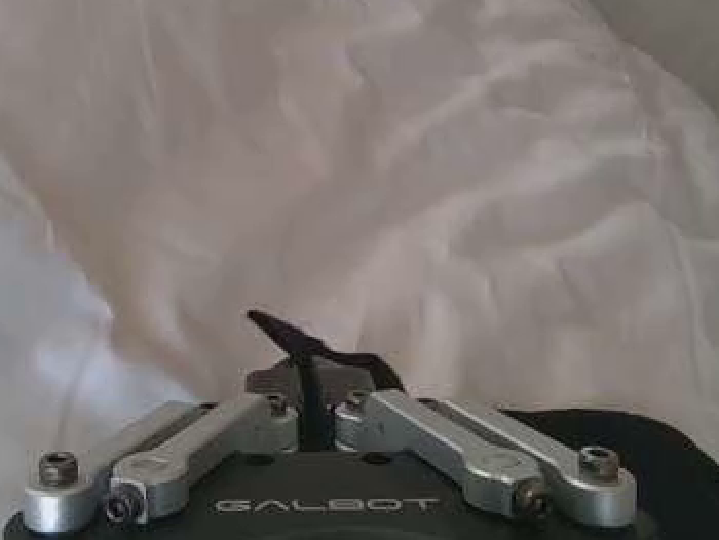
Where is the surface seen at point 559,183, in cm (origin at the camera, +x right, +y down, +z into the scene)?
(13.6, -6.0, 57.5)

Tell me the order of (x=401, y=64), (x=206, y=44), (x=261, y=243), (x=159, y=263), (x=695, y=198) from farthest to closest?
1. (x=695, y=198)
2. (x=401, y=64)
3. (x=206, y=44)
4. (x=261, y=243)
5. (x=159, y=263)

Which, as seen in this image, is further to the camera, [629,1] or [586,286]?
[629,1]

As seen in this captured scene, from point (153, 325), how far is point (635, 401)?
26.7cm

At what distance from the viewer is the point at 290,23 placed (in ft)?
1.450

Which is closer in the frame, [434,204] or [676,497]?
[676,497]

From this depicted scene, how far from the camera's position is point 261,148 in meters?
0.346

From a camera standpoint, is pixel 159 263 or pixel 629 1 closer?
pixel 159 263

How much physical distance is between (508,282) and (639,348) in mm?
112

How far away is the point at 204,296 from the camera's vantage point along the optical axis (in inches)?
10.39

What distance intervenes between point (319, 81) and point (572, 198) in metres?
0.221

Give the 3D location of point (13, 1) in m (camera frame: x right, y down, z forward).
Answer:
(-0.107, -0.083, 0.235)

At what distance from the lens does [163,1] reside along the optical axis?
0.317 meters

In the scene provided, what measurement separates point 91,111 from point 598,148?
54.4 centimetres

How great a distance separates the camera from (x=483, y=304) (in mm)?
366

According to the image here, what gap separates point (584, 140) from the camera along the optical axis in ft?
2.316

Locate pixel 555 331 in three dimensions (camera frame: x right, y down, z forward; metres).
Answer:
(0.092, 0.029, 0.405)

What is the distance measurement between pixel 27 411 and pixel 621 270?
1.369ft

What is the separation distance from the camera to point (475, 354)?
338 mm

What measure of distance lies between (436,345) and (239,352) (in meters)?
0.091

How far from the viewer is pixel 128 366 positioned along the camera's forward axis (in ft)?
0.737

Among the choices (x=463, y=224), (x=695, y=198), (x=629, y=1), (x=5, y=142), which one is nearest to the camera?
(x=5, y=142)

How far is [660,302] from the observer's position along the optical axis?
534 millimetres
